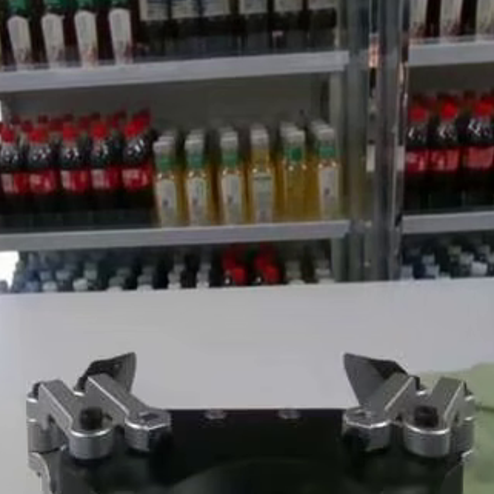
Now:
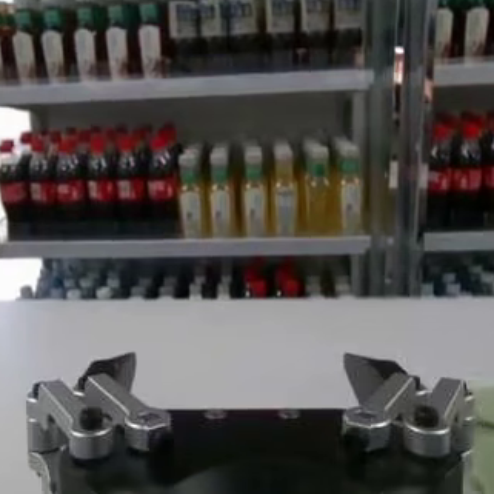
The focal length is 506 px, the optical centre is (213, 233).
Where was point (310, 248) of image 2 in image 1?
[289, 234]
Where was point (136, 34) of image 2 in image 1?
[105, 18]
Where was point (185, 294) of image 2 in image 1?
[164, 284]
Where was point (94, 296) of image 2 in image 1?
[71, 288]
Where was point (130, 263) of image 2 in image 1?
[107, 254]
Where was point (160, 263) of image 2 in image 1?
[138, 253]
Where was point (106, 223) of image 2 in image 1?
[81, 214]
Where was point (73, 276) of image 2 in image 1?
[49, 268]
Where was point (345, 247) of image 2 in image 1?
[324, 231]
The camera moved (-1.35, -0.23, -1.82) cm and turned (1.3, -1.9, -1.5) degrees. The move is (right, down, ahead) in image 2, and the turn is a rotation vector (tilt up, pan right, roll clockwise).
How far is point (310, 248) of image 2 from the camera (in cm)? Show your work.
Same point in image 1: (289, 234)
Lens distortion: small
Without the rotation = (289, 234) rotated by (-1.3, 1.9, 1.5) degrees = (306, 248)
Shift in x = 306 − 310 = -4 px, too small to triangulate
Depth ≈ 113.6 cm
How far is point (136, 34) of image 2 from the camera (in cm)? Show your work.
Same point in image 1: (105, 18)
Lens distortion: small
Without the rotation = (105, 18) rotated by (-1.3, 1.9, 1.5) degrees = (129, 30)
Shift in x = 129 − 136 = -7 px, too small to triangulate
Depth ≈ 111.7 cm
